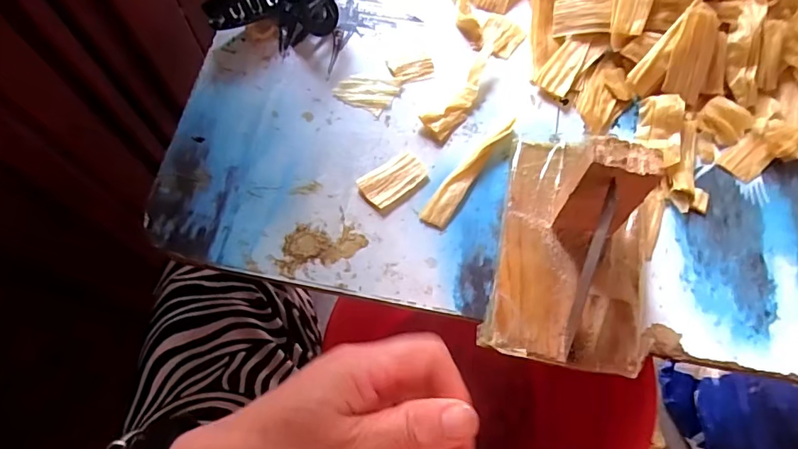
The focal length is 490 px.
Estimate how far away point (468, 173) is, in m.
0.337
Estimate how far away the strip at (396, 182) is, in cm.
34.2
